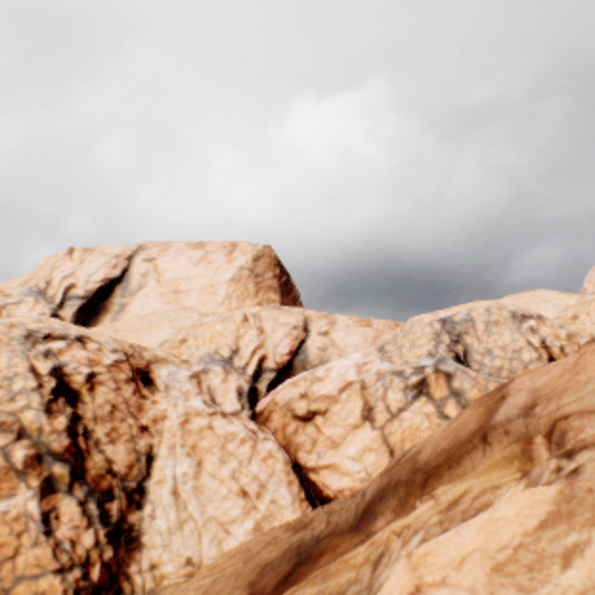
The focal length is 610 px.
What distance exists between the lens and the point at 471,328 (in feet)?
131

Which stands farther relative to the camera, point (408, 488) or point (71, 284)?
point (71, 284)

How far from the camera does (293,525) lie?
10493 mm

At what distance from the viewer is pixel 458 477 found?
7.83m

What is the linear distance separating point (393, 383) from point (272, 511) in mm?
10310

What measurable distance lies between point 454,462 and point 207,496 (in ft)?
87.7

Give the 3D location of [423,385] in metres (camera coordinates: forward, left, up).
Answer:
(36.54, -7.85, -5.44)

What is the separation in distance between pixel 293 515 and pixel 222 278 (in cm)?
4151

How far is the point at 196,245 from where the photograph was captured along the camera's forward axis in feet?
251

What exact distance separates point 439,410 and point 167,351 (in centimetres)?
1771

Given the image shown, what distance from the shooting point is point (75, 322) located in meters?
74.1

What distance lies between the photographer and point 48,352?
3130 cm

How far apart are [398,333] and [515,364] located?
8105 mm

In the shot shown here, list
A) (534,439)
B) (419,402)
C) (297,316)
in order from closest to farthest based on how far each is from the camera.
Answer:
(534,439) → (419,402) → (297,316)

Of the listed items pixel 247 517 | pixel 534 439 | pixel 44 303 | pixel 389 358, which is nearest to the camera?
pixel 534 439

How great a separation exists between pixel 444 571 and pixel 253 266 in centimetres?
6933

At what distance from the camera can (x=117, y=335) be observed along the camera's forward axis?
4486 centimetres

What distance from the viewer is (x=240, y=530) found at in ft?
106

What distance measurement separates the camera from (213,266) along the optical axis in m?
73.3

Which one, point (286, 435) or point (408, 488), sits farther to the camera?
point (286, 435)

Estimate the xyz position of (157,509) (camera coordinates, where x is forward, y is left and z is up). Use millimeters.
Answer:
(31082, 6676, -10554)

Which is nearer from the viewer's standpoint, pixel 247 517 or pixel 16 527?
pixel 16 527

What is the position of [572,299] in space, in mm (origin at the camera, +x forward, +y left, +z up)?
(53339, -25347, -284)
